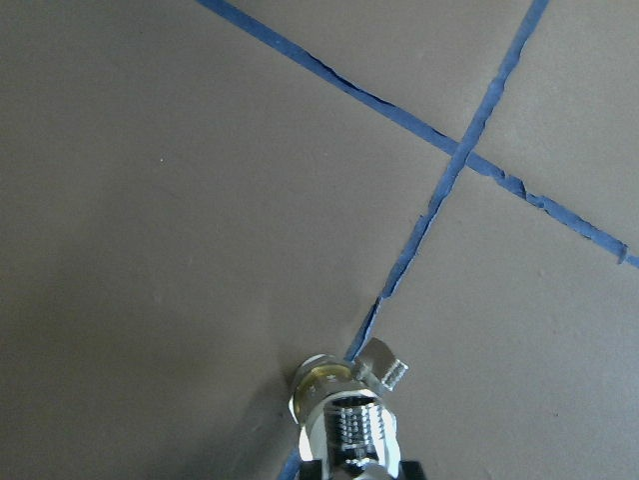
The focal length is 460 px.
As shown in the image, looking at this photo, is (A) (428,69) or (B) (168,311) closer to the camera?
(B) (168,311)

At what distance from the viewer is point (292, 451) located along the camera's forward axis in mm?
268

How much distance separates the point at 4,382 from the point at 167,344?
0.089 meters

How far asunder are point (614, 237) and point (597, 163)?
5.0 cm

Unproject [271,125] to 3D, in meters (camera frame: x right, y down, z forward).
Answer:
(-0.031, -0.070, 0.285)

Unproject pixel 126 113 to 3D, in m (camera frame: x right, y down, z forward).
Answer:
(-0.116, -0.074, 0.275)

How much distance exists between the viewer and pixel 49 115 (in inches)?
10.60

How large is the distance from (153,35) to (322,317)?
0.200 metres

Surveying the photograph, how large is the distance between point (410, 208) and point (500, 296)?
0.261 feet

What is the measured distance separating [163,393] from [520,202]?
0.249 m

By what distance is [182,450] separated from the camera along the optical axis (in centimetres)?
26.1

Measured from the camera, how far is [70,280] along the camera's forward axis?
263 millimetres

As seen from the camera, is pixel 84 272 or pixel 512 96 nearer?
pixel 84 272

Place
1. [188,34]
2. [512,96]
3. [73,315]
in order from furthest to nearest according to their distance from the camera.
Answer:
[512,96], [188,34], [73,315]

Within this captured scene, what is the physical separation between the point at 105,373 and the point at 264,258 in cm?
11.0

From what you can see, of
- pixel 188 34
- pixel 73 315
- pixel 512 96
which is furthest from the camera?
pixel 512 96

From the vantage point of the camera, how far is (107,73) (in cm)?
27.6

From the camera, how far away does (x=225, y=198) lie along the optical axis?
0.910ft

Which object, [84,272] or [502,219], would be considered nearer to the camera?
[84,272]

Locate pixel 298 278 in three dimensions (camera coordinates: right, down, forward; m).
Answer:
(-0.014, 0.024, 0.278)

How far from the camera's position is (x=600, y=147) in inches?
12.18

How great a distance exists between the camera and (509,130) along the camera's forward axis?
0.303m

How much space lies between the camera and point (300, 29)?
0.960 ft
